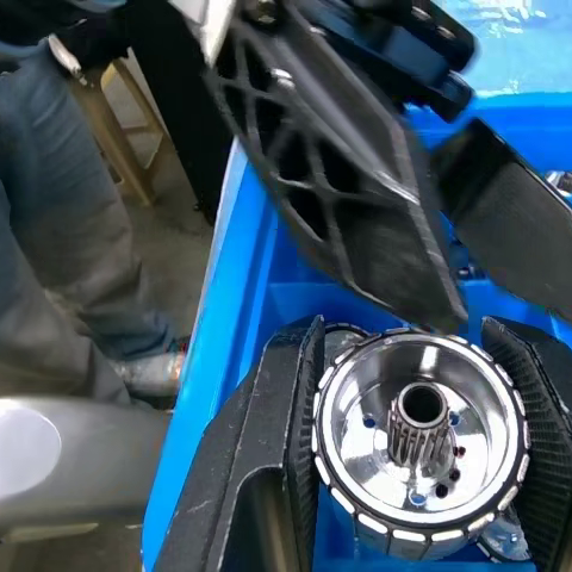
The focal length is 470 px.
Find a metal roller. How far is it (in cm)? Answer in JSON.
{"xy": [421, 435], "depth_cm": 7.1}
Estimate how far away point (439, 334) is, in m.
0.079
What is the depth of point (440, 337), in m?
0.081
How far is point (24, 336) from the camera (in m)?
0.585
